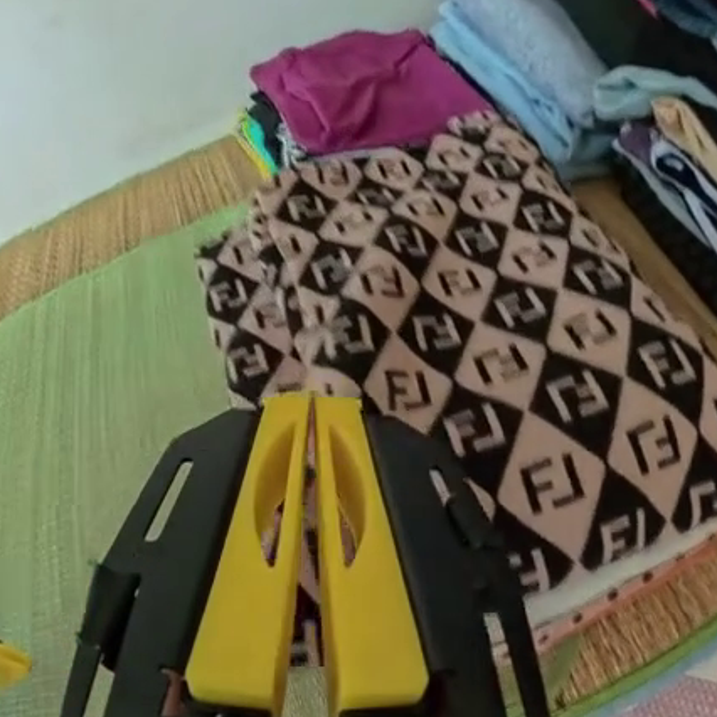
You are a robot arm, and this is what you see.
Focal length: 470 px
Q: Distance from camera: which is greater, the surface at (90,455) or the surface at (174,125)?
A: the surface at (174,125)
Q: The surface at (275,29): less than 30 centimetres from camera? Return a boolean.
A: false
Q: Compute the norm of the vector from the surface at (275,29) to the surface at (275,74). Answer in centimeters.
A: about 23.9 centimetres
